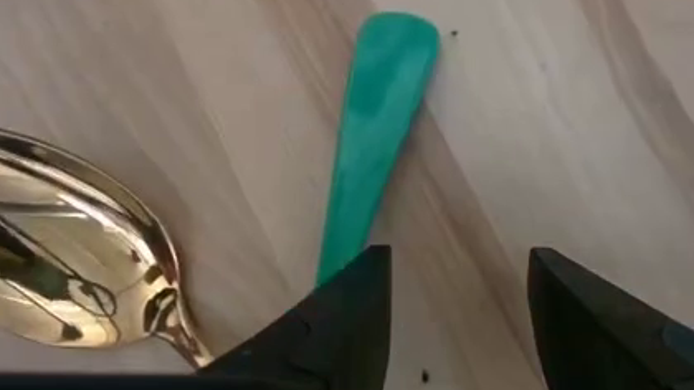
**Question:** Say the depth of the spoon at column 30, row 245. In inches, please.
**Answer:** 4.6 inches

**Question:** Quick check: how far is the spot at pixel column 57, row 271 from the green handle at column 375, row 104? In inches, please.
**Answer:** 2.9 inches

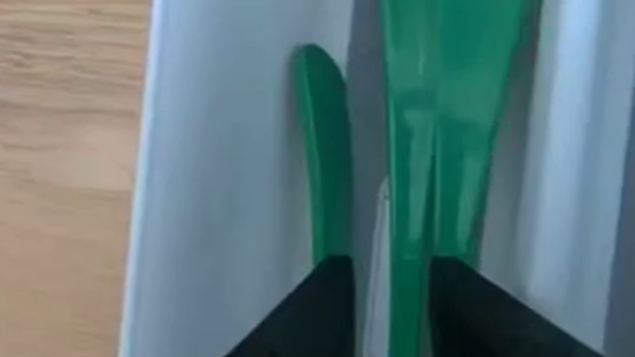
**Question:** Say the depth of the slim handle at column 323, row 146. In inches, please.
**Answer:** 4.8 inches

**Question:** Quick check: how far is the slim handle at column 323, row 146 from the spot at pixel column 515, row 7? In inches, please.
**Answer:** 1.7 inches

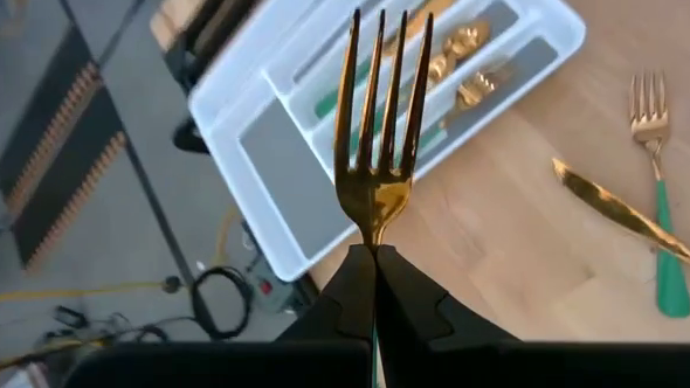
**Question:** Say the depth of the spot at pixel column 6, row 77. In inches, please.
**Answer:** 114.6 inches

**Question:** Quick check: how far is the spot at pixel column 498, row 319 from the knife at column 615, row 209? In inches, please.
**Answer:** 5.7 inches

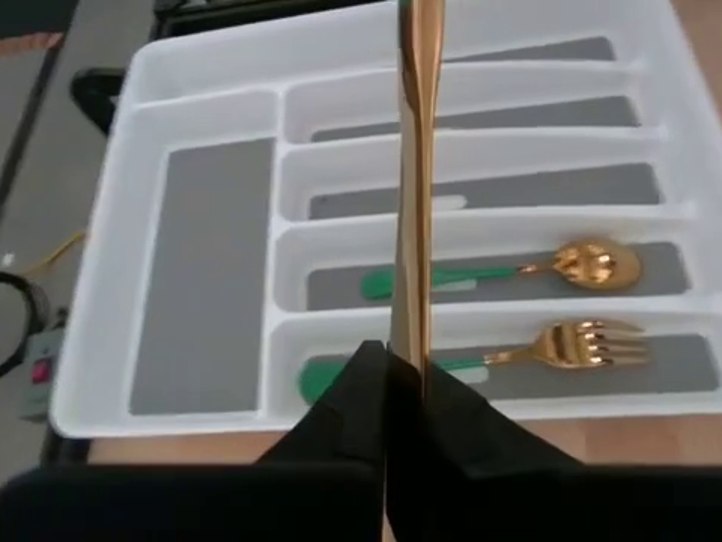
**Question:** Say the depth of the spoon at column 570, row 264. In inches, please.
**Answer:** 11.7 inches

**Question:** Quick check: how far is the spoon at column 570, row 264 from the fork at column 570, row 345? In inches, please.
**Answer:** 2.3 inches

